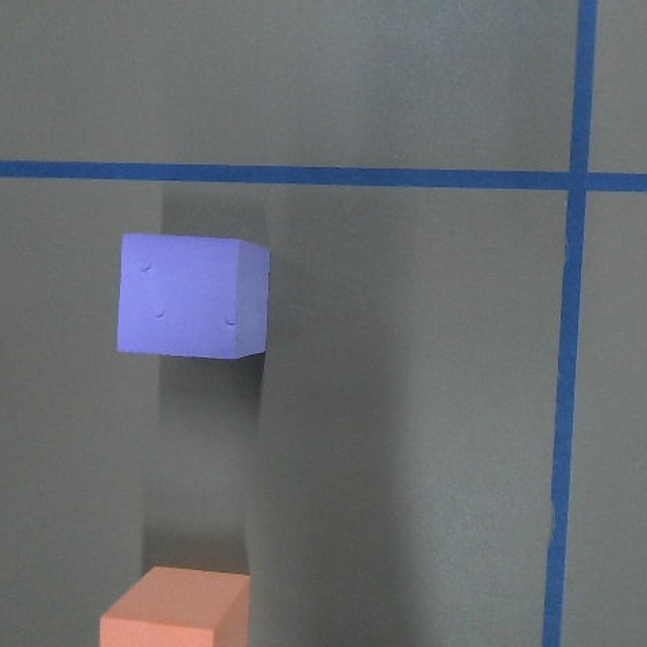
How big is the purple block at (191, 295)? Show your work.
Actual span ≈ 7.7 cm
Edge pixels: (120, 292), (266, 300)
Span in pixels = sqrt((266 - 120)^2 + (300 - 292)^2) = 146 px
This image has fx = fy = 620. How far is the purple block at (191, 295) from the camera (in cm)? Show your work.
Depth = focal length * actual span / span in pixels = 620 * 7.7 / 146 = 32.7 cm
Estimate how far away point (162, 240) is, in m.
0.312
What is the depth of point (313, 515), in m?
0.370
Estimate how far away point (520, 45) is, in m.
0.351
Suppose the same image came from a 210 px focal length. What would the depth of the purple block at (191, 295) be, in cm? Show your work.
Depth = focal length * actual span / span in pixels = 210 * 7.7 / 146 = 11.1 cm
